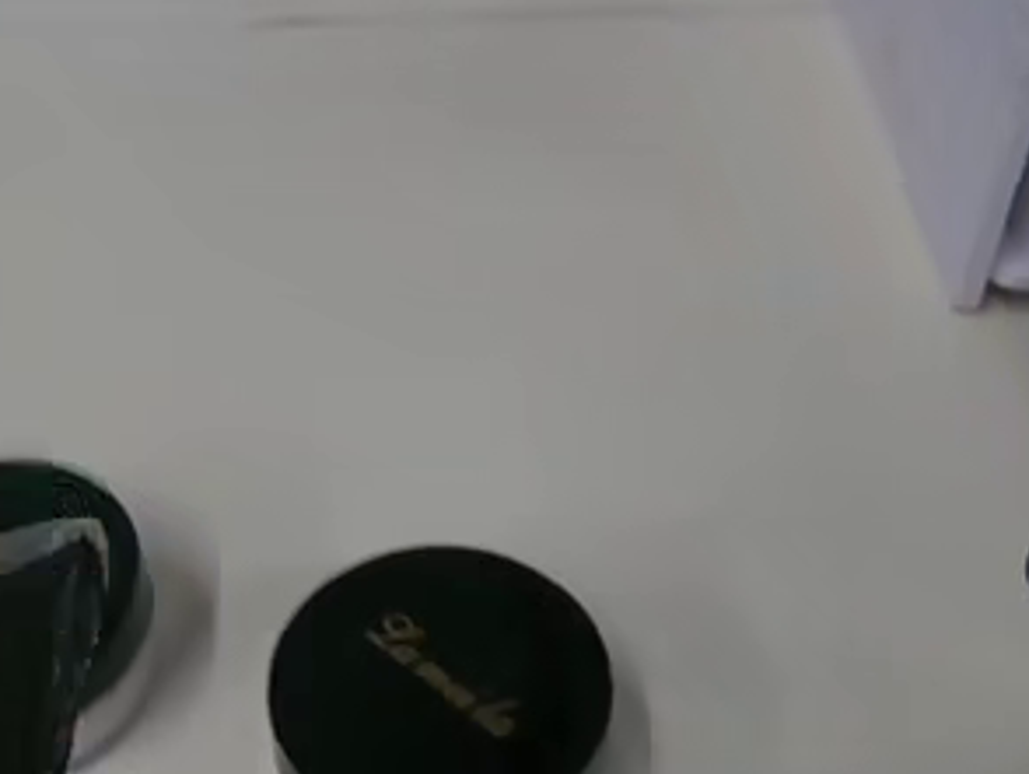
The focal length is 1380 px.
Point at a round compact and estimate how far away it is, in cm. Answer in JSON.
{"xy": [439, 691], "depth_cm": 20.7}
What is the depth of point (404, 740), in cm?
20.1
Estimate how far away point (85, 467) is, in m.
0.274
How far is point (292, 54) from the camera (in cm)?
38.8
